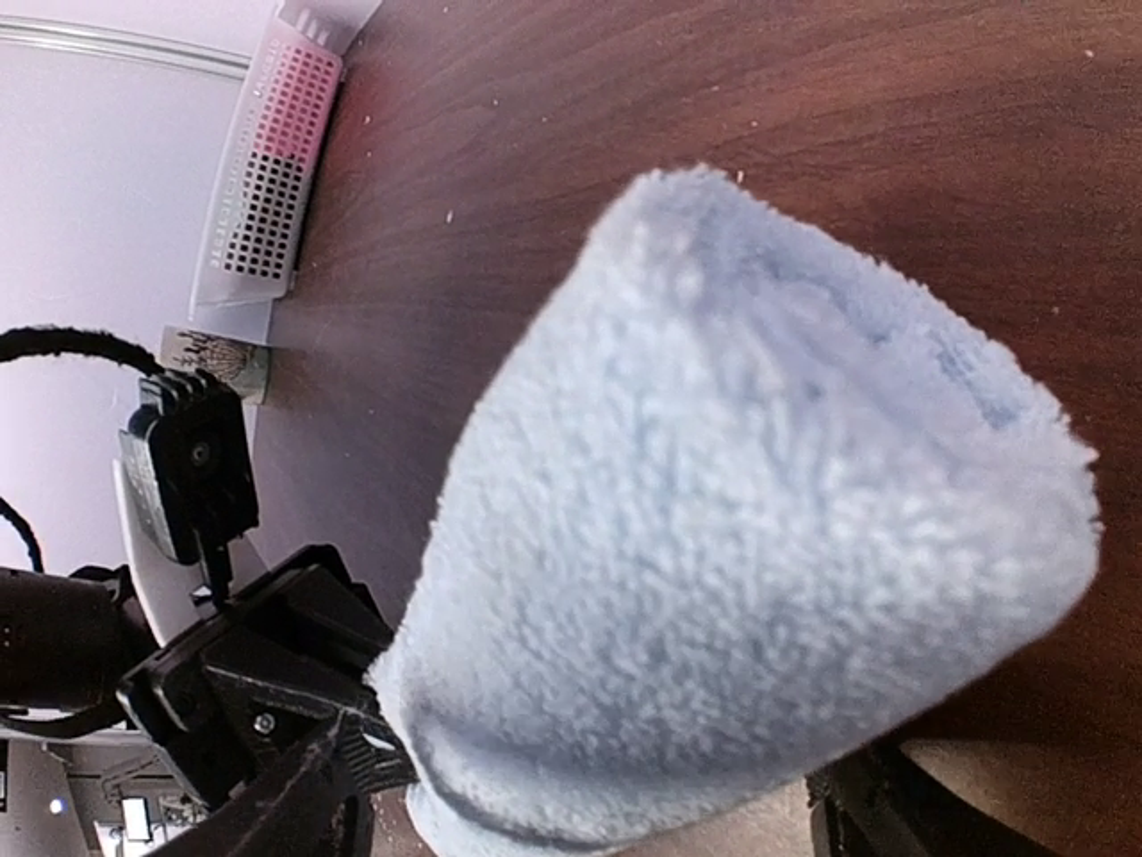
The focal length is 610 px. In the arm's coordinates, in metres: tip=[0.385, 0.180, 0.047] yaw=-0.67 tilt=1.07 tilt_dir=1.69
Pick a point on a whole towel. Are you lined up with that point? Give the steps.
Whole towel: pixel (762, 504)
Where the gripper would land if it went straight down: (589, 748)
Error right in the image ≈ 0.048 m
Error up in the image ≈ 0.036 m
Image right, in the arm's axes = (cos(yaw), sin(yaw)) = (cos(-0.67), sin(-0.67)) = (0.784, -0.621)
Image up, in the arm's axes = (-sin(yaw), cos(yaw)) = (0.621, 0.784)
Move = error right × image right + error up × image up = 0.048 × (0.784, -0.621) + 0.036 × (0.621, 0.784) = (0.060, -0.002) m
New position = tip + move = (0.385, 0.180) + (0.060, -0.002) = (0.445, 0.178) m
Distance to move = √(0.060² + (-0.002)²) = 0.060 m
Lined up (within 0.02 m)? 0.060 ≥ 0.02, so no
